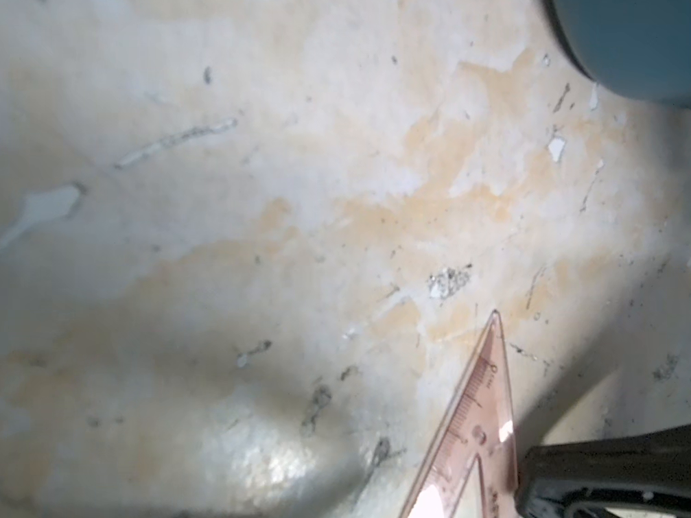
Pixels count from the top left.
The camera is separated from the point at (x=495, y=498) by 4.5 in.
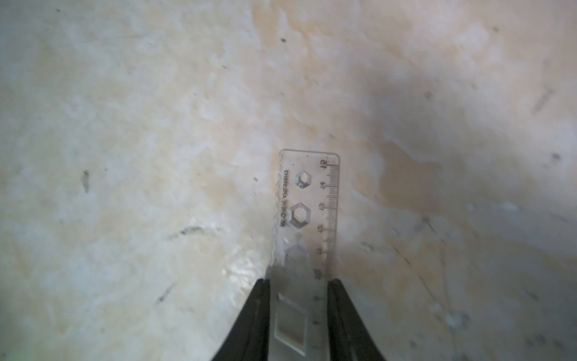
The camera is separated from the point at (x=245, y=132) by 4.0 in.
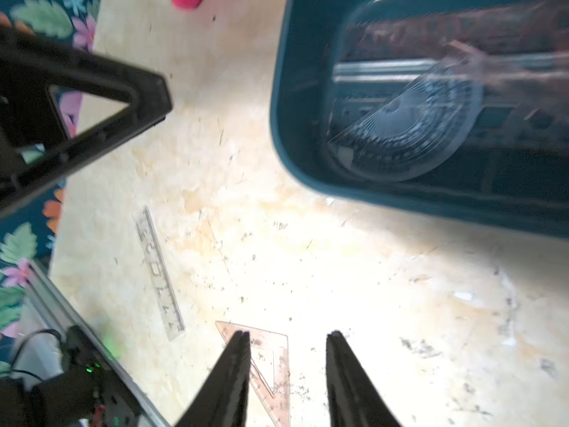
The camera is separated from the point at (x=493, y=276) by 6.0 in.
